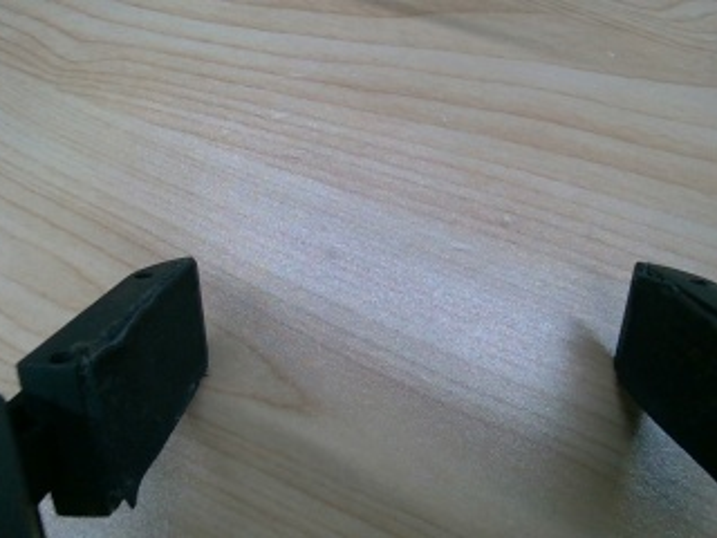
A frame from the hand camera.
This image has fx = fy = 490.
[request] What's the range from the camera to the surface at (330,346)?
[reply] 4.0 inches
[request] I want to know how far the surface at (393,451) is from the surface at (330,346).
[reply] 1.0 inches
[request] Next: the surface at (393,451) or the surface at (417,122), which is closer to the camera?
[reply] the surface at (393,451)
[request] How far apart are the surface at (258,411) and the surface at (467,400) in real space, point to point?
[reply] 1.6 inches
